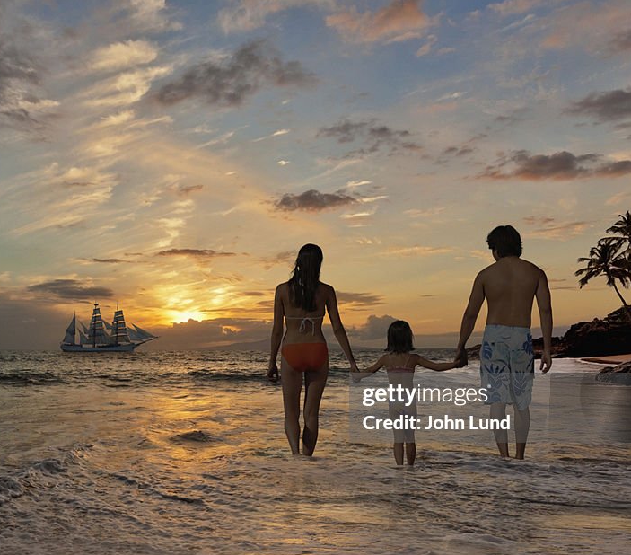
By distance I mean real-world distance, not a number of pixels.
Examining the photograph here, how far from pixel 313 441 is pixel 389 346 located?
4.83ft

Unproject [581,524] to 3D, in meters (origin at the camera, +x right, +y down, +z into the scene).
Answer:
(1.93, 1.82, 4.73)

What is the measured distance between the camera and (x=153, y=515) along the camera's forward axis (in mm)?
4961

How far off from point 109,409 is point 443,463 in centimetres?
904

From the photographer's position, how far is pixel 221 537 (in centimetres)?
434

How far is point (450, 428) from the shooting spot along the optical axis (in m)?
11.0

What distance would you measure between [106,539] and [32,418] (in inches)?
335

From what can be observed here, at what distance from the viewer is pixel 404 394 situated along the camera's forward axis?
23.0ft

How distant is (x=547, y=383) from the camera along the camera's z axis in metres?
24.5

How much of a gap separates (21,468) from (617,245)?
260 ft

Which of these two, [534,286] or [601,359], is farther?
[601,359]

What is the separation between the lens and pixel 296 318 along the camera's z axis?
23.7 ft

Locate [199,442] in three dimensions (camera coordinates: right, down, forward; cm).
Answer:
(-171, 242, 892)

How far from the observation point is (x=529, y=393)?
757 centimetres

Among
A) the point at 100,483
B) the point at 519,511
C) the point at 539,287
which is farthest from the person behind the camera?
the point at 539,287

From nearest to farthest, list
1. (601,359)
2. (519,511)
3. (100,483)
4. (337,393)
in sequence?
(519,511)
(100,483)
(337,393)
(601,359)

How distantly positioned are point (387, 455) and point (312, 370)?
5.15 ft

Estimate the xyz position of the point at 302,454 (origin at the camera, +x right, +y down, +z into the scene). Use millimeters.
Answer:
(-165, 2160, 7504)

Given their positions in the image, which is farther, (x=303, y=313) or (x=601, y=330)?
(x=601, y=330)

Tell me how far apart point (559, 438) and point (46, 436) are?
790 cm

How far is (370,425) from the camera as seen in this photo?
11.3 metres

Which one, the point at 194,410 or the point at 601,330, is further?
the point at 601,330

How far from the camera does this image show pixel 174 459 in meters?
7.53
